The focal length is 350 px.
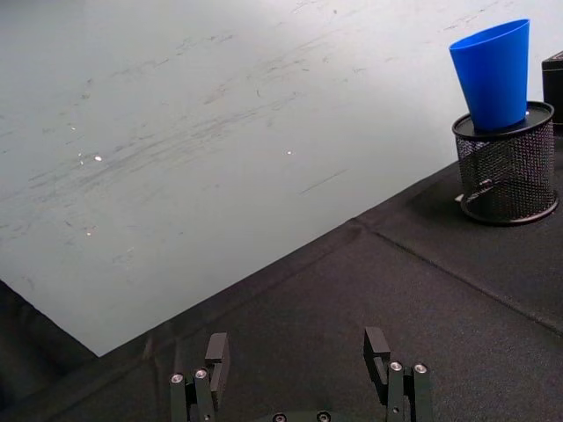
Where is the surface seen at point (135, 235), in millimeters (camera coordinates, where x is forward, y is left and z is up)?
(649, 278, -55)

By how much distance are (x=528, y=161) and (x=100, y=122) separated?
1.962ft

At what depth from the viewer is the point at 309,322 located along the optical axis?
32.8cm

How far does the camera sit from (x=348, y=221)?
0.460 metres

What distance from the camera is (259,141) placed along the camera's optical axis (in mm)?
667

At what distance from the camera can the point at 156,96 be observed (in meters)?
0.590

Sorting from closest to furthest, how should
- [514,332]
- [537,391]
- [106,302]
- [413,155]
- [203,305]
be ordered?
[537,391], [514,332], [203,305], [106,302], [413,155]

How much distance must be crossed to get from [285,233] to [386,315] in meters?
0.455

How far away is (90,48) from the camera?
0.541m

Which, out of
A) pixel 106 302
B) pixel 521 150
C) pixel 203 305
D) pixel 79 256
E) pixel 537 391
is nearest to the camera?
pixel 537 391

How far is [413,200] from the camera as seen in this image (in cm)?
44.7

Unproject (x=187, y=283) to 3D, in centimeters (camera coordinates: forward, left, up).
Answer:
(71.1, 19.5, -16.0)

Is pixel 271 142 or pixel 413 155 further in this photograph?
pixel 413 155

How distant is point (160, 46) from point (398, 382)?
1.970 feet

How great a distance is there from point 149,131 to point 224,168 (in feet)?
0.483

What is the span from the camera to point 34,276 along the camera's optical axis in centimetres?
61.6

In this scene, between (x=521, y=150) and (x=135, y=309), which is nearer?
(x=521, y=150)

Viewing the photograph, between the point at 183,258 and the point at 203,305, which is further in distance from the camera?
the point at 183,258

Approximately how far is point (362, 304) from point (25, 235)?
58.6cm

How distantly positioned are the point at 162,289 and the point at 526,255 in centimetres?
61.8

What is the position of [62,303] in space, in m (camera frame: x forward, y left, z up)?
(0.645, 0.415, -0.184)

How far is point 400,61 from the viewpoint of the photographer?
2.322ft

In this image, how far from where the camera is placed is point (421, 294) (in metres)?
0.305
